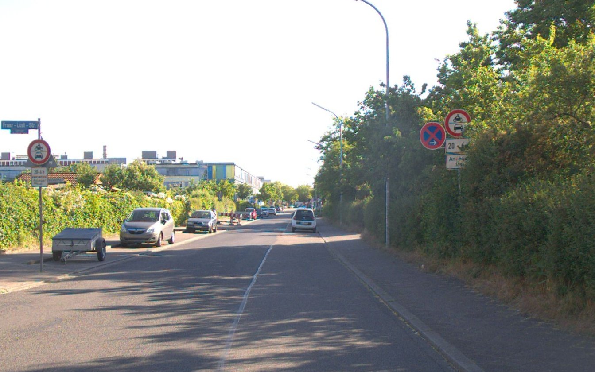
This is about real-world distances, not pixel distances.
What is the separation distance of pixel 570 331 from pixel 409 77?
1720cm

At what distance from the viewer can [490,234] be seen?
1308cm

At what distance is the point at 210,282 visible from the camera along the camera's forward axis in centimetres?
1424

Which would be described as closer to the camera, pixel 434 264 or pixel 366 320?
pixel 366 320

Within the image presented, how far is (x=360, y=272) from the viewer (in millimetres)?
16536

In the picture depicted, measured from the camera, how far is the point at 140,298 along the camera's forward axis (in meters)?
12.1

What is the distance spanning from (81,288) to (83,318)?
12.5 feet

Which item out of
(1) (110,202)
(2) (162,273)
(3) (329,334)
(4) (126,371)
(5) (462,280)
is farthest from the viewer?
(1) (110,202)

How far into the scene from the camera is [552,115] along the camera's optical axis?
10.5 meters

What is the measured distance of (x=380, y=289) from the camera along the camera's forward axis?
13.2 meters

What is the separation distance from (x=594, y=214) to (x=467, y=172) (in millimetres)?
5962

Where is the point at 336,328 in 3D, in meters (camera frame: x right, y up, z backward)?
(0.50, -1.72, -9.03)

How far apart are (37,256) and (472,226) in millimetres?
12777

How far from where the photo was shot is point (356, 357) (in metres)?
7.29

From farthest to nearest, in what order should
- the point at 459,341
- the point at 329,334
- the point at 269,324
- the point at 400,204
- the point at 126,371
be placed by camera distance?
the point at 400,204
the point at 269,324
the point at 329,334
the point at 459,341
the point at 126,371

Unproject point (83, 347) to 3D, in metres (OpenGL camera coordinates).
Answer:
(-2.35, -1.69, -7.77)

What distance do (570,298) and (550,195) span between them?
70.7 inches

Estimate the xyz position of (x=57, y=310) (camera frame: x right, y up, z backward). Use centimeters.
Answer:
(-362, -179, -1070)

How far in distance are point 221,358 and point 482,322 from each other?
3673mm

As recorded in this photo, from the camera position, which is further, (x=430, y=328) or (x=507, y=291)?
(x=507, y=291)

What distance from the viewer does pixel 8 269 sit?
54.9 feet

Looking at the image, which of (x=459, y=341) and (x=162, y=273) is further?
(x=162, y=273)

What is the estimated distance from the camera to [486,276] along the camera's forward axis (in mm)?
12806
